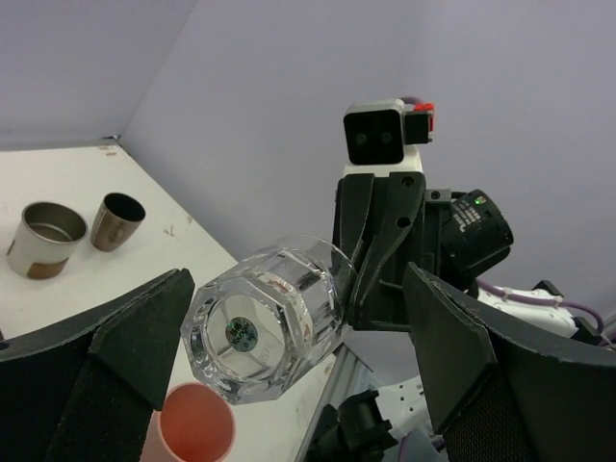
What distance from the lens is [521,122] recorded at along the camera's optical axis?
670 millimetres

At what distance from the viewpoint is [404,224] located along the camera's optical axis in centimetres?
22.3

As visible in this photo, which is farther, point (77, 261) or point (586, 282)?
point (586, 282)

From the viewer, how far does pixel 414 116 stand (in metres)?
0.26

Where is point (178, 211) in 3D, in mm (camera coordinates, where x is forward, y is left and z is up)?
(837, 303, 51)

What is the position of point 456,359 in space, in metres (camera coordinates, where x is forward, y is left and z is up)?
(0.096, -0.037, -0.032)

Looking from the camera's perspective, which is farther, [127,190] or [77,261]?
[127,190]

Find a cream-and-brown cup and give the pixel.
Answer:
(47, 239)

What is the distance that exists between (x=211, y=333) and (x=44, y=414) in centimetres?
7.2

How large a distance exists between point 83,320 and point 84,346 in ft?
0.04

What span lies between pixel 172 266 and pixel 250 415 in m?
0.30

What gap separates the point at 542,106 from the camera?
65.4cm

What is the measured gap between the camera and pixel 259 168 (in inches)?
32.91

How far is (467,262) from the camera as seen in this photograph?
311 millimetres

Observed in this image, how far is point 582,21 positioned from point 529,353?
0.77m

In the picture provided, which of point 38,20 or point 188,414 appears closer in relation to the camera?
point 188,414

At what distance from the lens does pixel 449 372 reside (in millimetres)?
101

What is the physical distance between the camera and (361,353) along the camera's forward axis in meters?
0.88
